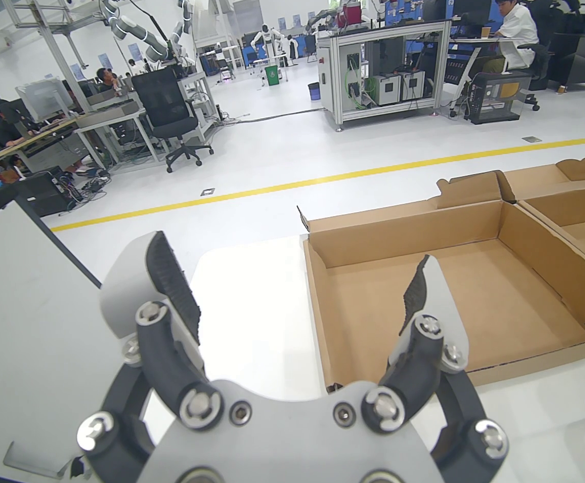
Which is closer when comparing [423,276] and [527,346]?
[423,276]

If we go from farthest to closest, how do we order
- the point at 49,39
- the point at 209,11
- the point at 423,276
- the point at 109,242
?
the point at 209,11 → the point at 49,39 → the point at 109,242 → the point at 423,276

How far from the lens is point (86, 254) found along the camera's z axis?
77.28 inches

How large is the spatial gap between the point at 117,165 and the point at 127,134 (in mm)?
518

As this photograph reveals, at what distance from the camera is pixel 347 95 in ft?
9.209

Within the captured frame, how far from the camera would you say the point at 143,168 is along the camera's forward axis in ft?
10.450

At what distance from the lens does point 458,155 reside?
2065 millimetres

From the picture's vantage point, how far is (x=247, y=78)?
237.81 inches

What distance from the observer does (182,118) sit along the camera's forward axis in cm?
287.7

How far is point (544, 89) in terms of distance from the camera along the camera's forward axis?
3.054m

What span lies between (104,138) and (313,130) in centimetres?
293.5

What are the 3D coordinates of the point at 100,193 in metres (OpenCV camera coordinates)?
(-2.338, -0.579, 2.885)

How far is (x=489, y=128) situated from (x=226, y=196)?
2706 millimetres

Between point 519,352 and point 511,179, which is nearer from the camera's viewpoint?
point 519,352

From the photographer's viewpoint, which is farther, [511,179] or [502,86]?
[502,86]

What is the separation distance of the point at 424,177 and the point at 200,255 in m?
1.774

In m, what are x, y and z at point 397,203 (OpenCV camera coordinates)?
(0.744, -0.267, 1.716)

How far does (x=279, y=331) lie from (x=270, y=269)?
125mm

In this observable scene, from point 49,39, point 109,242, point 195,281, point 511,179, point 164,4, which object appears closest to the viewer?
point 195,281

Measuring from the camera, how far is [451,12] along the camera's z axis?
99.65 inches

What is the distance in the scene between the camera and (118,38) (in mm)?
2483

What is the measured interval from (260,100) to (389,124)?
9.247ft

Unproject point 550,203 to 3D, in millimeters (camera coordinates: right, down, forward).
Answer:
(406, -61, 356)
